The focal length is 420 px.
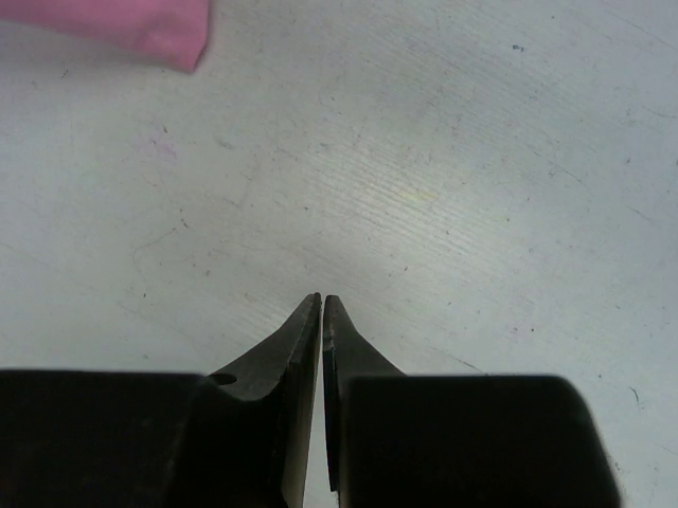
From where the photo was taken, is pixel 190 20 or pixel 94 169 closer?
pixel 190 20

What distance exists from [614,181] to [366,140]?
155 mm

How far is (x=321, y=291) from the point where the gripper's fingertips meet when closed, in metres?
0.106

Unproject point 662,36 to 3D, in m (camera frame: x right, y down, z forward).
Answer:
(0.194, -0.134, 0.246)

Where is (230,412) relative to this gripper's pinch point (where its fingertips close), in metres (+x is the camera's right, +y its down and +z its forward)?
(-0.004, -0.003, -0.112)

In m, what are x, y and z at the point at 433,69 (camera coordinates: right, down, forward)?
(0.056, -0.114, 0.247)

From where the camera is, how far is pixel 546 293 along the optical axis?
0.842 ft

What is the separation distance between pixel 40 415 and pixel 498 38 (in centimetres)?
28.4

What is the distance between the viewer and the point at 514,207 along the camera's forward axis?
0.253 m

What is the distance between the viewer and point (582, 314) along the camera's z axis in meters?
0.258

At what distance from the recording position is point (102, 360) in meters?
0.257

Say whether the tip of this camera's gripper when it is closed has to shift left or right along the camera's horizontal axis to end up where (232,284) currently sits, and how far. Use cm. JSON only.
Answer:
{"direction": "left", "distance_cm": 5.9}

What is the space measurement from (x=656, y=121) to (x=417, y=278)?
0.571 feet

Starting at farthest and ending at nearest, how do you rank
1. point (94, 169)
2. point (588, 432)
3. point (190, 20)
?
point (94, 169)
point (190, 20)
point (588, 432)

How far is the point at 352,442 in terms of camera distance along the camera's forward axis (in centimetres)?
3.2

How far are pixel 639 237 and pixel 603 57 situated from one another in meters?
0.112

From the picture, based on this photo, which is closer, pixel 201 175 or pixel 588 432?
pixel 588 432

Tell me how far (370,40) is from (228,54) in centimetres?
8.5

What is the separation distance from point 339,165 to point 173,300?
0.131m

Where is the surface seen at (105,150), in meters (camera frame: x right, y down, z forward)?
(-0.141, -0.066, 0.248)

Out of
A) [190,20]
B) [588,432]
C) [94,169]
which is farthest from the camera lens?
[94,169]

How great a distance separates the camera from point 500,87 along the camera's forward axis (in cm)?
24.8

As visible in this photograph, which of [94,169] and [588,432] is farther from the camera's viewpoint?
[94,169]

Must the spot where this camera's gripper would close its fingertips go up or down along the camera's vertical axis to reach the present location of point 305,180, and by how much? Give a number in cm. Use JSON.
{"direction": "up", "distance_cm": 6.5}

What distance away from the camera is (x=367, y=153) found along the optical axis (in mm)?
250

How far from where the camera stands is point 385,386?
3.4 centimetres

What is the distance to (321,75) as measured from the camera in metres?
0.246
